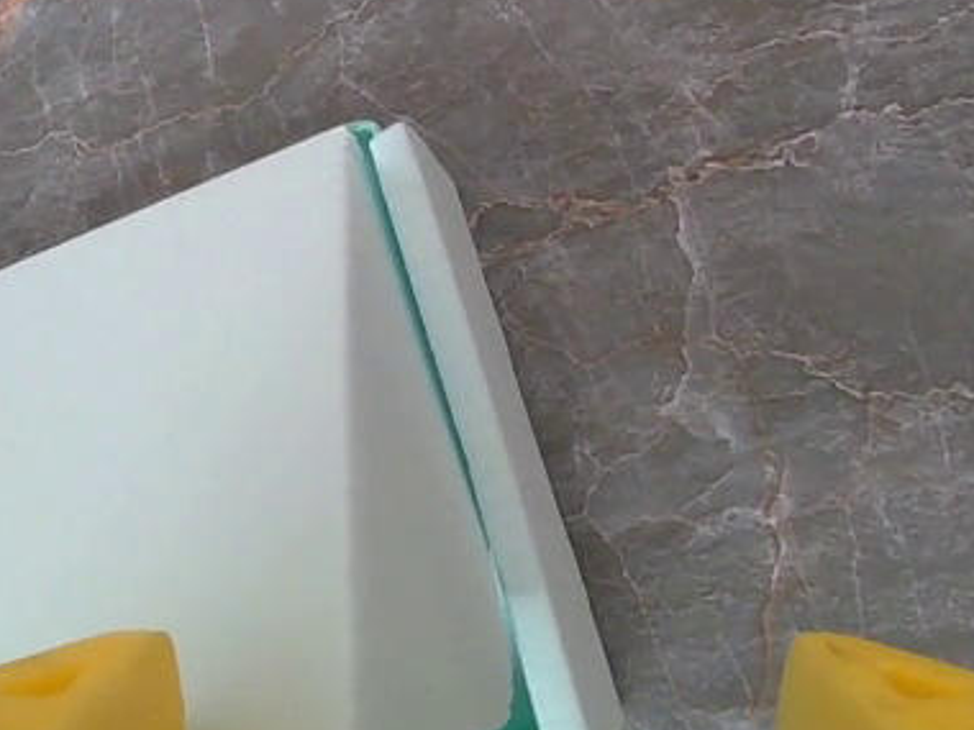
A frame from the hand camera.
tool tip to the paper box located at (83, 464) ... 8 cm.
